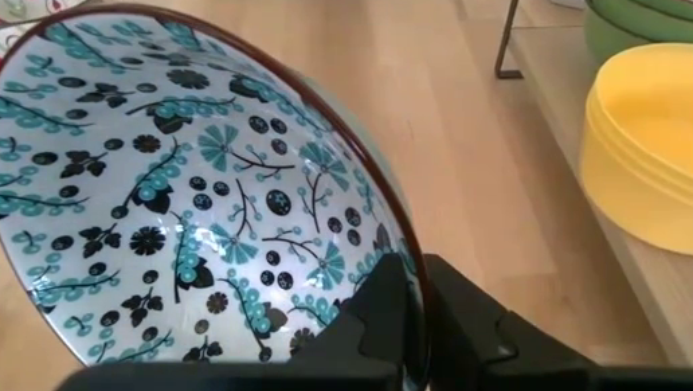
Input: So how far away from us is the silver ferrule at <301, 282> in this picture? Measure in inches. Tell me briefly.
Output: I can't answer that: there isn't a silver ferrule in the photo.
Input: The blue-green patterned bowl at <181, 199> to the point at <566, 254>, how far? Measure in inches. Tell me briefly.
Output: Just about 8.9 inches.
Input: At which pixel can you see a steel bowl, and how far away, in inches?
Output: I can't answer that: there isn't a steel bowl in the photo.
